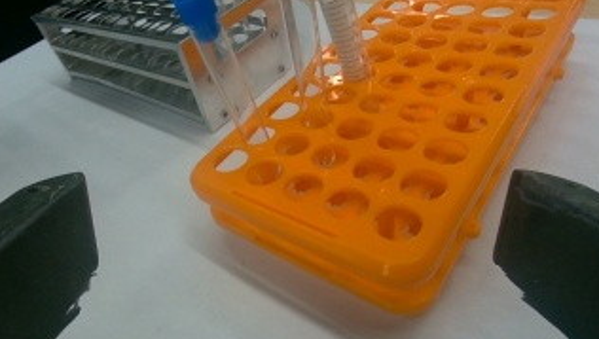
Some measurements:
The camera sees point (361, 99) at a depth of 224 millimetres.
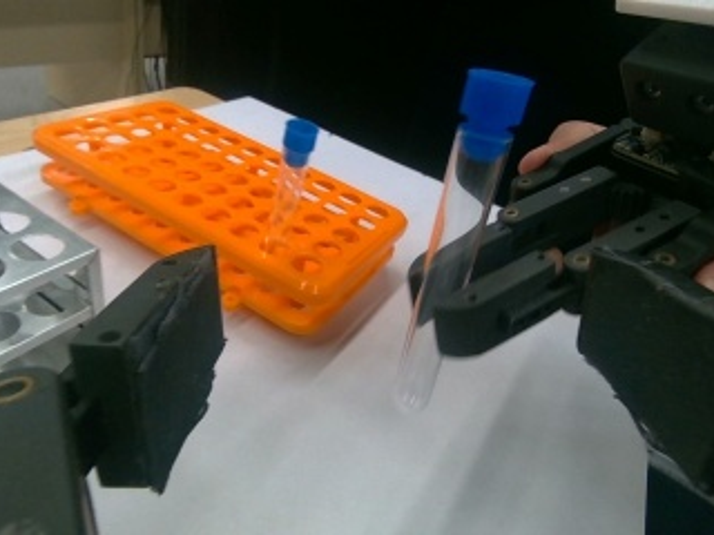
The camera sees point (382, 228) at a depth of 326 millimetres.
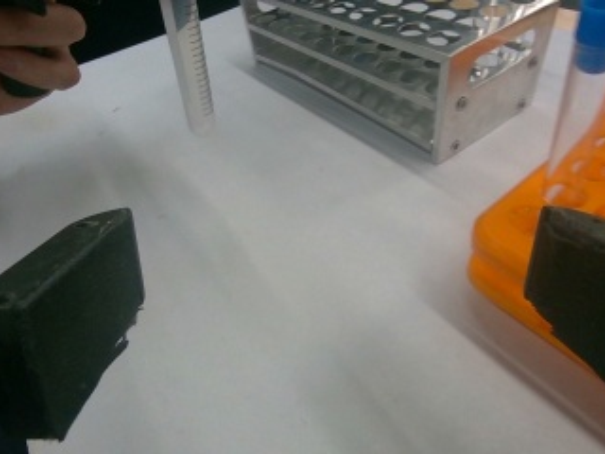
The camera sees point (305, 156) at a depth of 297 millimetres.
